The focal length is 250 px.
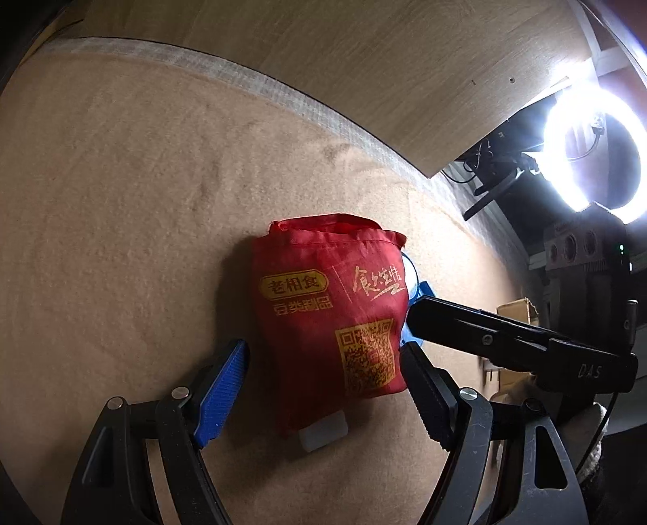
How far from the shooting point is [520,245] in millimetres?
722

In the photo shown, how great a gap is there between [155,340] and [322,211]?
14.0cm

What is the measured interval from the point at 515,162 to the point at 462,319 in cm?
42.7

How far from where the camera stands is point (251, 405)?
117mm

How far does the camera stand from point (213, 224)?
131 millimetres

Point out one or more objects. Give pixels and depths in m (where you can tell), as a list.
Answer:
- tan felt (121, 242): 0.098 m
- small white block (324, 434): 0.132 m
- red cloth bag (328, 319): 0.110 m
- lit ring light (590, 158)

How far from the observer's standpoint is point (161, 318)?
10.3cm

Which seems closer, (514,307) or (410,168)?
(410,168)

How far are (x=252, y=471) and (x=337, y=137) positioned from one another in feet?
0.907

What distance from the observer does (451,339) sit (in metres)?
0.094

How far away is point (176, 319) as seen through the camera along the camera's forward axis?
4.25 inches

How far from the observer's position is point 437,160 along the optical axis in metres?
0.293

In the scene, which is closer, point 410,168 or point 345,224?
point 345,224

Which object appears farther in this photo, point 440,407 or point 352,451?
point 352,451

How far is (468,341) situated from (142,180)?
0.187m

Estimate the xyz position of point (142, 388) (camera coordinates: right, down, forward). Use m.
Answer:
(-0.087, 0.054, 0.087)

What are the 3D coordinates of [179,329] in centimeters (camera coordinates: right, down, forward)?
(-7.2, 2.6, 10.7)

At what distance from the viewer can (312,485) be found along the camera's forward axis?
4.67 inches
